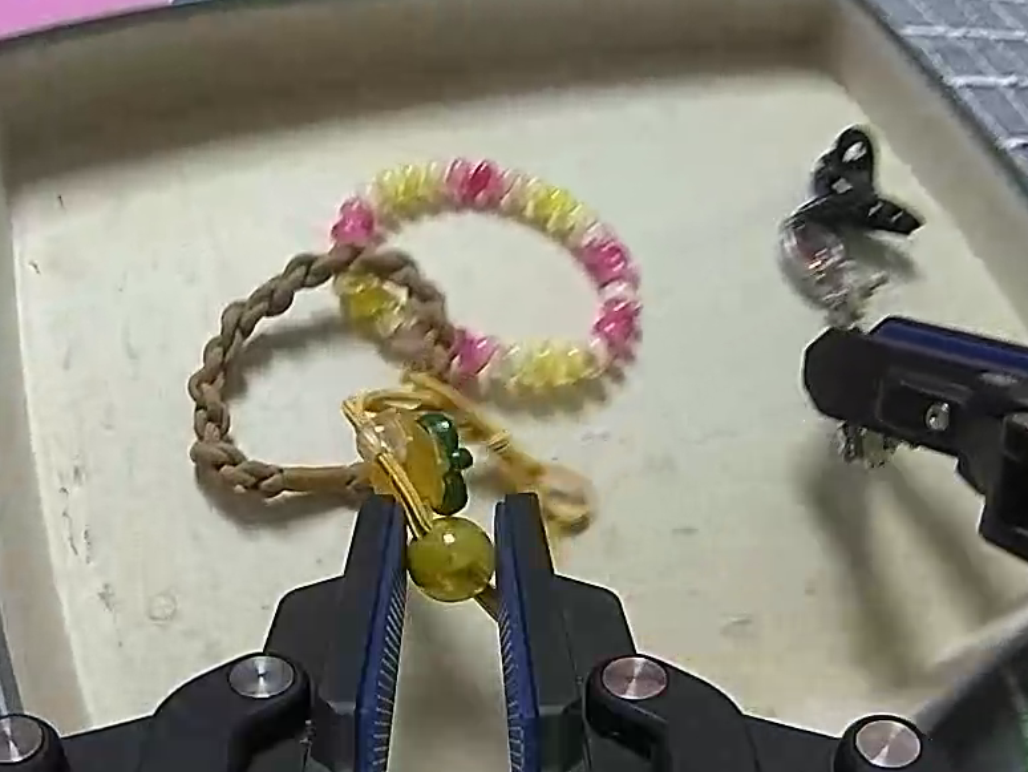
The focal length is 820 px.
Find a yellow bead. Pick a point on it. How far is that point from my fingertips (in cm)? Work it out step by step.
Where the fingertips would meet: pixel (452, 523), depth ≈ 13.1 cm
Yellow bead: pixel (446, 560), depth ≈ 11.6 cm
Ahead = object depth - fingertip depth = 11.6 - 13.1 = -1.5 cm
Right of the fingertips ≈ -0.1 cm
Down from the fingertips ≈ 0.2 cm
Distance = √(ahead² + right² + down²) = √((-1.5)² + (-0.1)² + 0.2²) = 1.5 cm
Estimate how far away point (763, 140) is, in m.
0.246
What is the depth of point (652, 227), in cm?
21.3
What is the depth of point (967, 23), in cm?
35.8
